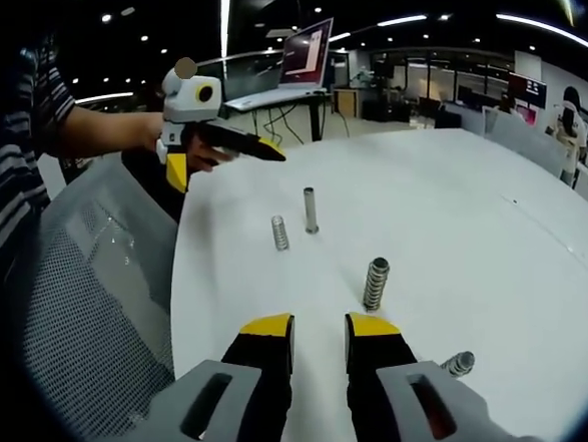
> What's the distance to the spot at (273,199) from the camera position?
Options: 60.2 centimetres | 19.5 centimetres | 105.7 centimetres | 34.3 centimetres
34.3 centimetres
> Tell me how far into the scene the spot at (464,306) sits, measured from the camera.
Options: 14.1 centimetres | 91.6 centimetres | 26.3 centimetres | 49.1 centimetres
14.1 centimetres
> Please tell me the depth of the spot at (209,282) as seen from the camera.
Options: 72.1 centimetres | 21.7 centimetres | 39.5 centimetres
21.7 centimetres
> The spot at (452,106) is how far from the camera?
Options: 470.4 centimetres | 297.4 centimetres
297.4 centimetres
